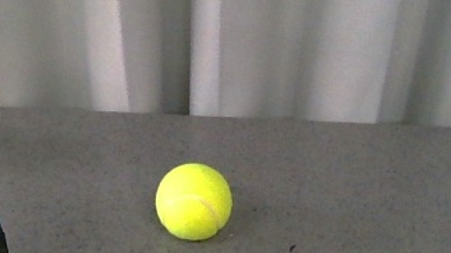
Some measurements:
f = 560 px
**What's the distance from my viewpoint to the yellow ball at (194, 200), in millimetres?**
466 millimetres

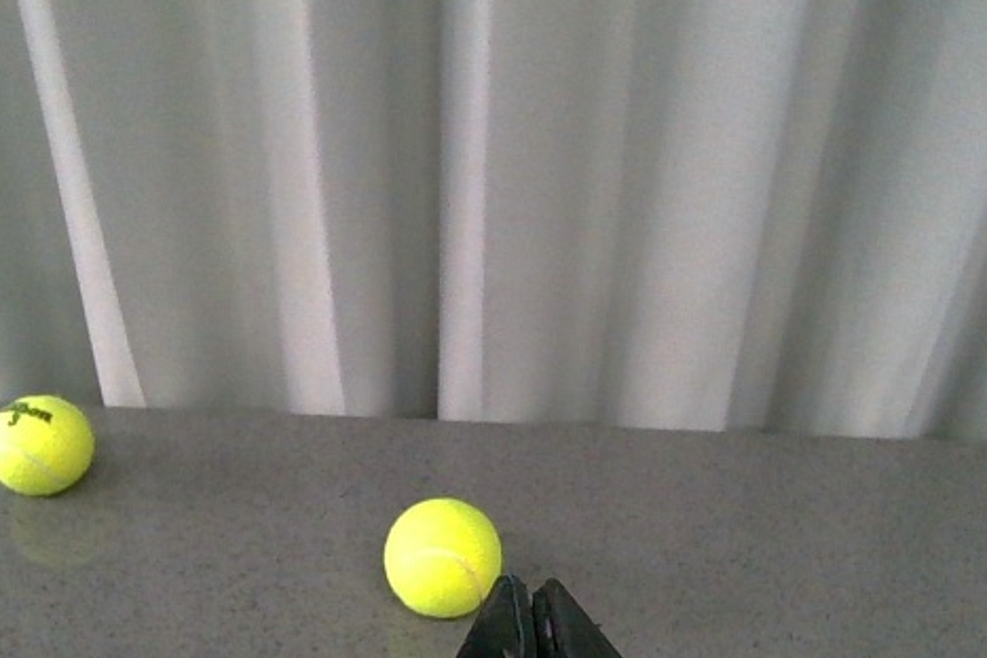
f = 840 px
**What's the distance from my viewpoint to the yellow ball at (442, 551), in millimetres?**
458 millimetres

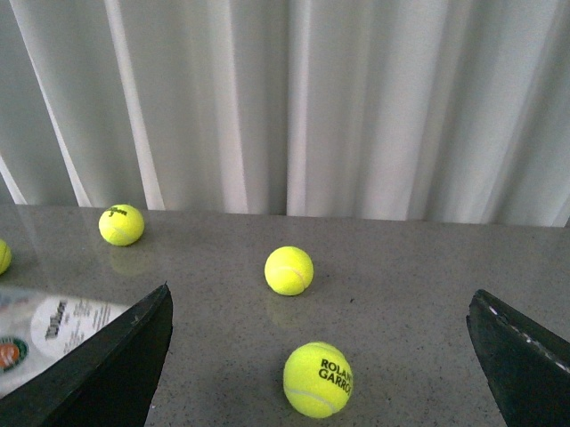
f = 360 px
**What's the distance from my viewpoint to the tennis ball at (289, 271), in millimetres?**
465 millimetres

